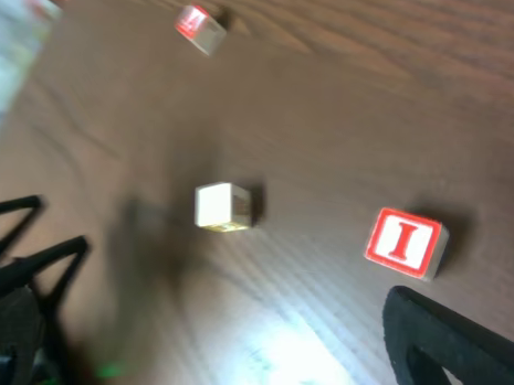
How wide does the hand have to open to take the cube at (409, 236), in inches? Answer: About 1.5 in, judging by the image.
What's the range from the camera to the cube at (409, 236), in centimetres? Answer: That's 18.5 cm.
